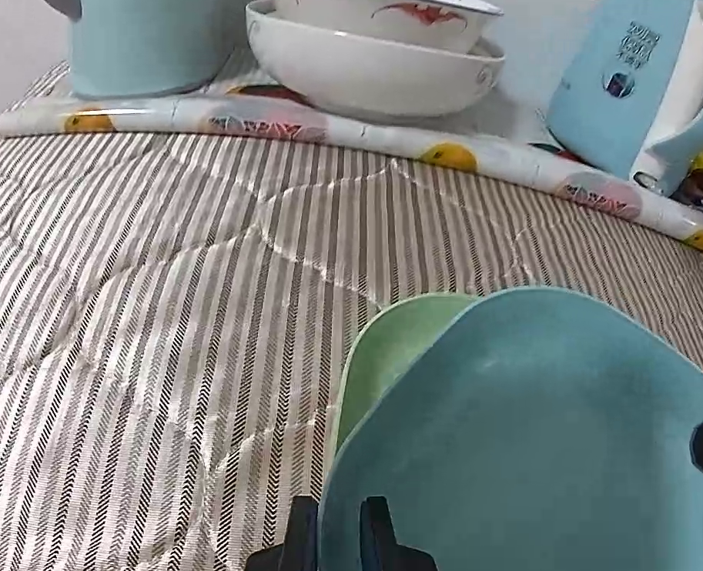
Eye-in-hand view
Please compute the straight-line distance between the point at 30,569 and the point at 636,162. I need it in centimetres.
Around 47.0 centimetres
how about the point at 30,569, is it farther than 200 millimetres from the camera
No
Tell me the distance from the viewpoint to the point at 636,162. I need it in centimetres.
Around 34.2 centimetres
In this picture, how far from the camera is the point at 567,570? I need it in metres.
Around 0.122 metres
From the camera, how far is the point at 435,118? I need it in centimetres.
Around 31.7 centimetres
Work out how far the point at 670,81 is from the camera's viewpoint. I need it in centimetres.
Around 29.3 centimetres
